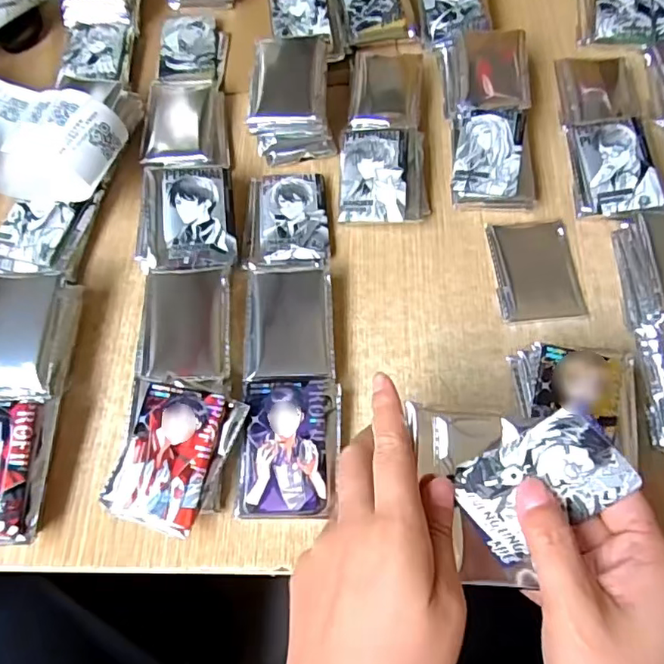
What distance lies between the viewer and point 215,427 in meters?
0.354

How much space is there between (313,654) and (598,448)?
6.79 inches

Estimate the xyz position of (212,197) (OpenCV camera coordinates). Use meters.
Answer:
(-0.093, -0.105, 0.433)

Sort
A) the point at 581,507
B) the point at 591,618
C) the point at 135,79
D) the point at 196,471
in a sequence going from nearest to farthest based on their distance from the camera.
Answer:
the point at 591,618
the point at 581,507
the point at 196,471
the point at 135,79

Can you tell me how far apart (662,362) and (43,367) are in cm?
41.7

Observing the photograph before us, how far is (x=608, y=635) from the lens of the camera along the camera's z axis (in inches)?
9.42

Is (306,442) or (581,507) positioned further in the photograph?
(306,442)

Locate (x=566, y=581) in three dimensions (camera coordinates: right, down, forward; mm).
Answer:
(108, 115, 255)

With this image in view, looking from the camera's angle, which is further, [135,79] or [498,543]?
[135,79]

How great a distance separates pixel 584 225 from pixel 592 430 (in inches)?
9.53

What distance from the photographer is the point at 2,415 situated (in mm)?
347

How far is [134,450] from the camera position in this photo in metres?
0.352

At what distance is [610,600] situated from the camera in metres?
0.254

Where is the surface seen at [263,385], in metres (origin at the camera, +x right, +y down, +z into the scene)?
(-0.046, 0.036, 0.374)

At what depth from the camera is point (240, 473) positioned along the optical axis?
0.361 meters

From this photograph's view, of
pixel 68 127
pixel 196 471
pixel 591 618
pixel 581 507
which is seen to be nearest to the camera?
pixel 591 618

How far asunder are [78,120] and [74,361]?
0.180 metres

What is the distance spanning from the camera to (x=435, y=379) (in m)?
0.403

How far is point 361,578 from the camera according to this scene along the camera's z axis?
261mm

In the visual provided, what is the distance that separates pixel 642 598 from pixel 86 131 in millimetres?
449

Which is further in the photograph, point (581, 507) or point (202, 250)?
point (202, 250)

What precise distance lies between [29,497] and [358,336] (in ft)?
0.781

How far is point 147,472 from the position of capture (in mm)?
343
